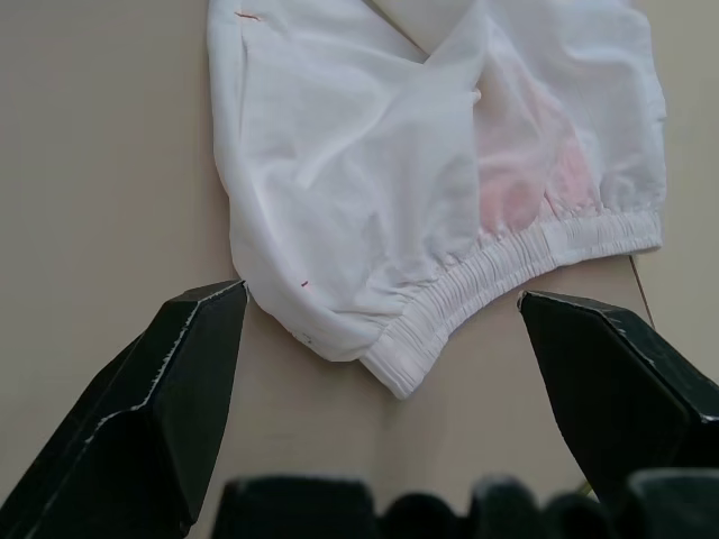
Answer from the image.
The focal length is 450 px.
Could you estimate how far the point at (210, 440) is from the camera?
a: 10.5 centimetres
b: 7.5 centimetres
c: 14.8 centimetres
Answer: b
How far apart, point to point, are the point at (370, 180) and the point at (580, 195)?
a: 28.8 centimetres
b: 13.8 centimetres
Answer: b
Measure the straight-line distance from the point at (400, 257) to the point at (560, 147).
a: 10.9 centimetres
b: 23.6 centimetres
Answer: a
